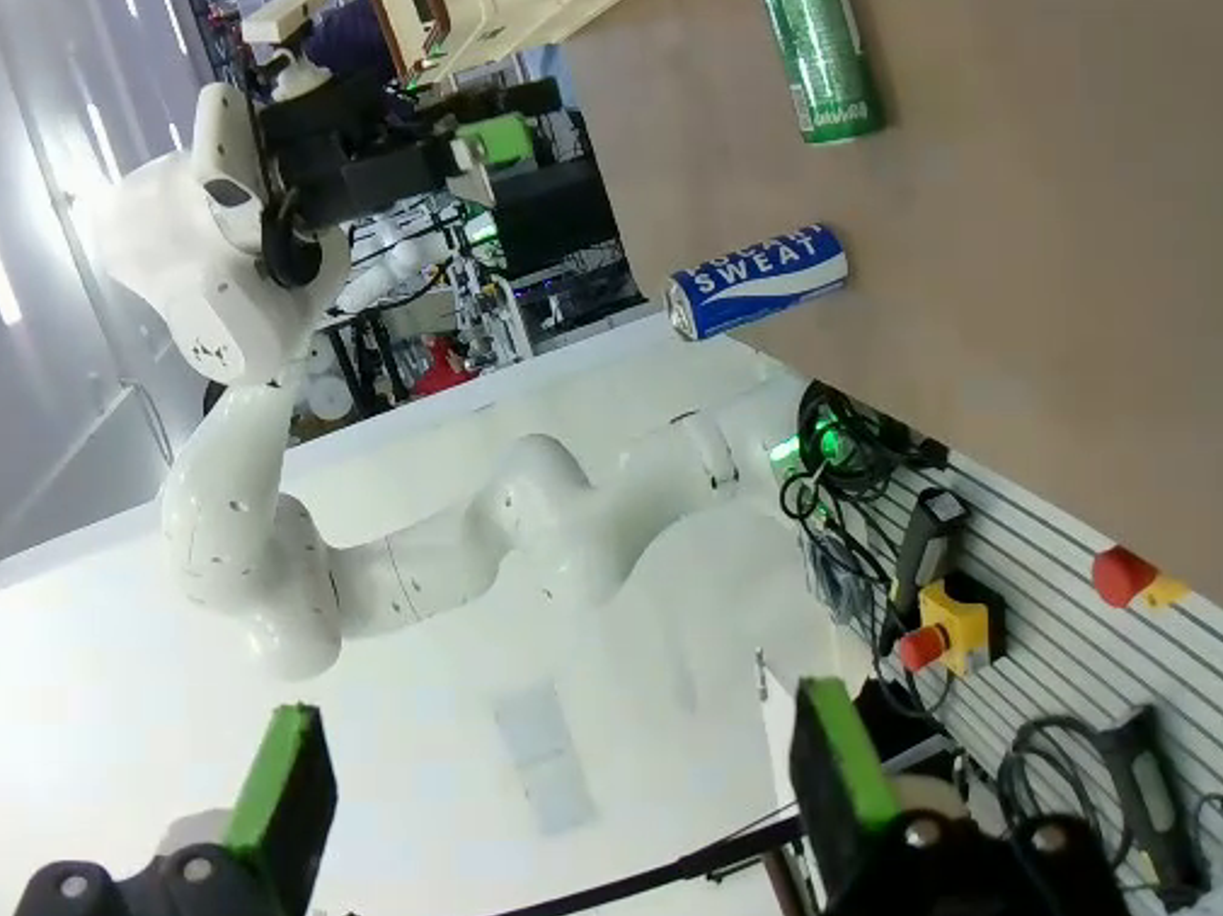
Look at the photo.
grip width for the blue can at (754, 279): 5.1 centimeters
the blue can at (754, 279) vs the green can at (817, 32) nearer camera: the green can
